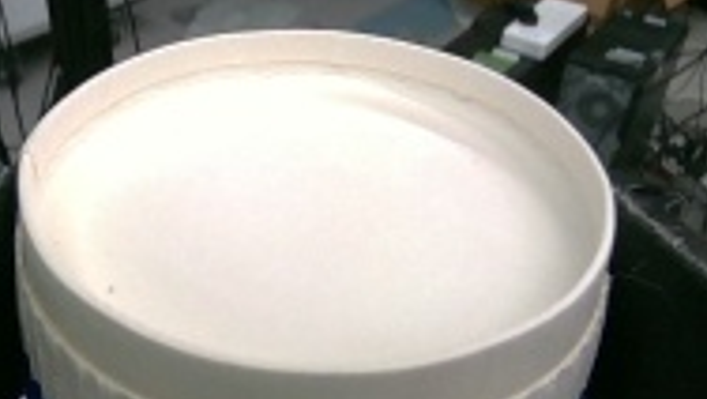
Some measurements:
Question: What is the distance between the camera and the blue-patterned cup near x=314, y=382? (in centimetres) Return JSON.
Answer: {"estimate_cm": 6.4}

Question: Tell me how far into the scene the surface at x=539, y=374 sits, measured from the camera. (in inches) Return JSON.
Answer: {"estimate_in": 2.9}

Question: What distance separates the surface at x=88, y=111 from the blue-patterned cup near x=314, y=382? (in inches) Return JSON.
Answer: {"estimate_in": 1.8}

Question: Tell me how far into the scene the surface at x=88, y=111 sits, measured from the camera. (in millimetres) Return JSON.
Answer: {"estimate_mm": 92}

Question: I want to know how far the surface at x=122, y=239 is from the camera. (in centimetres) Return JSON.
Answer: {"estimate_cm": 7.9}

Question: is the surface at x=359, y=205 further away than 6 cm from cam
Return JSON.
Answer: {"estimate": true}

